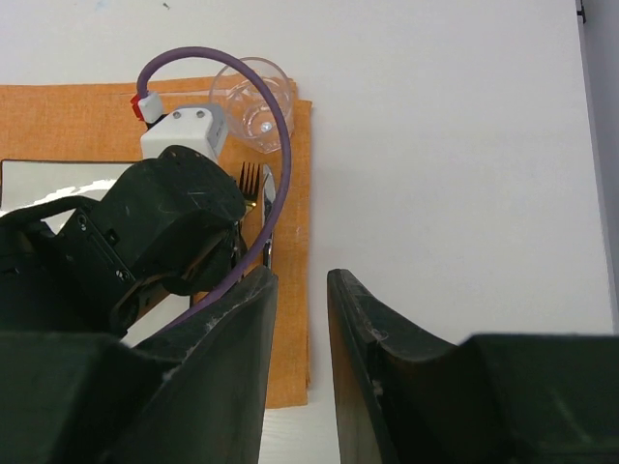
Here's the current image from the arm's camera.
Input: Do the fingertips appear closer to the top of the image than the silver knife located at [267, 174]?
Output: no
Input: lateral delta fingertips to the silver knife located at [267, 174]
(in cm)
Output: 4.5 cm left
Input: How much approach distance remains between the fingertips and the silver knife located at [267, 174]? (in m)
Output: 0.259 m
